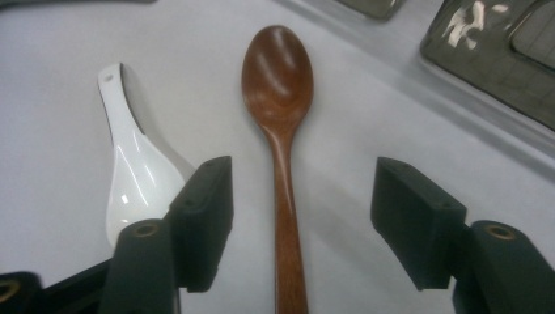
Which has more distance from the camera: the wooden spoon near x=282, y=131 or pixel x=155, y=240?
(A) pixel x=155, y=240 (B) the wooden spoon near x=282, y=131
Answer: B
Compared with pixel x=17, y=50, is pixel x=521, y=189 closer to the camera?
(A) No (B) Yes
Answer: B
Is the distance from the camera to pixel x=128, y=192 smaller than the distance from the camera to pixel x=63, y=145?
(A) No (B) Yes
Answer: B
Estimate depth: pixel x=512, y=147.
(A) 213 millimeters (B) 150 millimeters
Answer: B
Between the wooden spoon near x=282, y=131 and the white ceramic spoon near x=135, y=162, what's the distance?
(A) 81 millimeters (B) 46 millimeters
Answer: A
